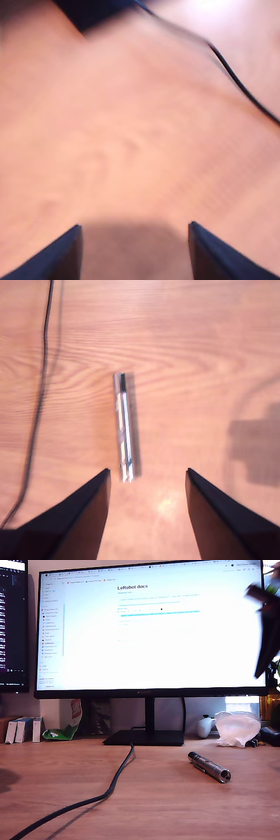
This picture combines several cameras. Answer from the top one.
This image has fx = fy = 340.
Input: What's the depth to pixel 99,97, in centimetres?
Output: ~34.7 centimetres
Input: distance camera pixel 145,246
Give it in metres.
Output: ~0.261 metres
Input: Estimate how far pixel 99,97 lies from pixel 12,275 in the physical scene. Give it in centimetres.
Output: ~26.9 centimetres
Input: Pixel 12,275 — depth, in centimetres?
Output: ~9.0 centimetres
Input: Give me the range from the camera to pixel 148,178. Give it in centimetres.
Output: ~29.2 centimetres
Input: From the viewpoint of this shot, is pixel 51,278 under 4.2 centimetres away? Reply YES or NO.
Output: NO
